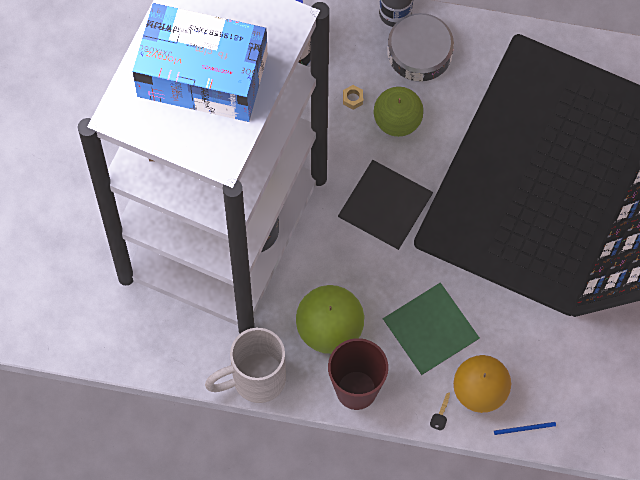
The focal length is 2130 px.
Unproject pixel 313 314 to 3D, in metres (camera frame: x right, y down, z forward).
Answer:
(-0.008, 0.090, 2.572)

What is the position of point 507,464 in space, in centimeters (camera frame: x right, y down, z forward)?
(30.2, 36.2, 342.6)

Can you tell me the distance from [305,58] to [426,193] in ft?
0.765

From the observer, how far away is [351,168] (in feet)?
8.911

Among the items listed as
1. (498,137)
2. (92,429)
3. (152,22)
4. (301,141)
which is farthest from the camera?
(92,429)

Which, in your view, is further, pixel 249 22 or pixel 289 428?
pixel 289 428

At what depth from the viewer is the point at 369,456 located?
11.251ft

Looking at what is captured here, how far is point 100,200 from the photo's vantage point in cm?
238.2

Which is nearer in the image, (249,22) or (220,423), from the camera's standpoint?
(249,22)

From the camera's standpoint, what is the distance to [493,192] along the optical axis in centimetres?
269.2

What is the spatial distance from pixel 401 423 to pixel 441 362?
9.2cm

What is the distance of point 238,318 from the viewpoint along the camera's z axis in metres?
2.578

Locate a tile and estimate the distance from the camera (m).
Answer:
(431, 328), 2.641 m

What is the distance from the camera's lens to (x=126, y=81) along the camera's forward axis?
222.5cm

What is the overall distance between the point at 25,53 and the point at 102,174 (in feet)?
1.680

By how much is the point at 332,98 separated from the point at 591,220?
0.369 meters

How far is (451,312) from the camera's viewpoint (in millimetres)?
2649

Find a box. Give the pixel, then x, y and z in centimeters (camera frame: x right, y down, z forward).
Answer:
(200, 62), at (-12.1, -18.0, 216.0)

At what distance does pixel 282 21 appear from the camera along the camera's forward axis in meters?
2.249
